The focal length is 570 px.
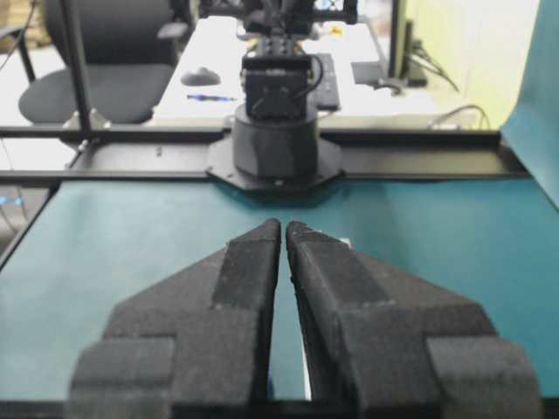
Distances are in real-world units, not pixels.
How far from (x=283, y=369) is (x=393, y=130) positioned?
549 millimetres

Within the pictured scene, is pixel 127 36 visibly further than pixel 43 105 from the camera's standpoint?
Yes

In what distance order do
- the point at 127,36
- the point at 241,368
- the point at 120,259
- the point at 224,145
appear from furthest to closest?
the point at 127,36, the point at 224,145, the point at 120,259, the point at 241,368

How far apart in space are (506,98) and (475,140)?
0.560ft

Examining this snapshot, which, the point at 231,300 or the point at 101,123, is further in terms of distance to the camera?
the point at 101,123

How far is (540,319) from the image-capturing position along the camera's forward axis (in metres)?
0.566

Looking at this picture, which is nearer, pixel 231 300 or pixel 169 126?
pixel 231 300

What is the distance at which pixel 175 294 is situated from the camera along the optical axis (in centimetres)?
9.7

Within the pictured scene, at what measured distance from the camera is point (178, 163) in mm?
877

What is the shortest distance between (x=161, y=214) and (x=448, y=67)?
85.4 centimetres

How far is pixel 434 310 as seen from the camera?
90 millimetres

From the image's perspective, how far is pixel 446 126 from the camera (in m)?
1.050

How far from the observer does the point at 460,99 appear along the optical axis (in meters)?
1.158

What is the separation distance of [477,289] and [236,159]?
38.1cm

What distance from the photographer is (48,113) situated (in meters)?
1.808

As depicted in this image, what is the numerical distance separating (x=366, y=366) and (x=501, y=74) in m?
1.097

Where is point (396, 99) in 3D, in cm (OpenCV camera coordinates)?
(24.3, -23.7, 114.2)

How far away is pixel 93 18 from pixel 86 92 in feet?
4.406

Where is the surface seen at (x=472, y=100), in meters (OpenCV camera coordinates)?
(0.412, -0.246, 1.195)

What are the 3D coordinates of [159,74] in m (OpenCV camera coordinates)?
(-0.427, -0.524, 2.077)

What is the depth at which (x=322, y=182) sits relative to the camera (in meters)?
0.801

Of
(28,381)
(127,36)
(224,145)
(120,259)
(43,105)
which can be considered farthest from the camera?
(127,36)

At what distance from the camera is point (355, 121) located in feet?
3.506
